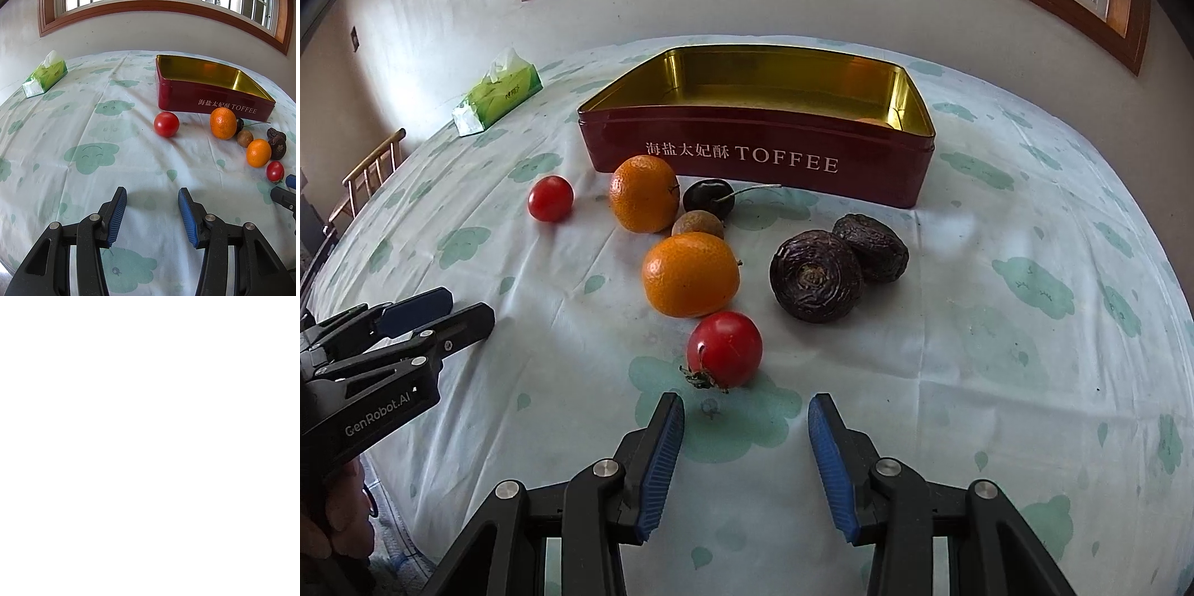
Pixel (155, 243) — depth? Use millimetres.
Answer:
96 mm
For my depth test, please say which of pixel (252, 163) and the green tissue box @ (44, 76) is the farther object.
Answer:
The green tissue box @ (44, 76)
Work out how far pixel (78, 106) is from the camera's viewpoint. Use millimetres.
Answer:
222 mm
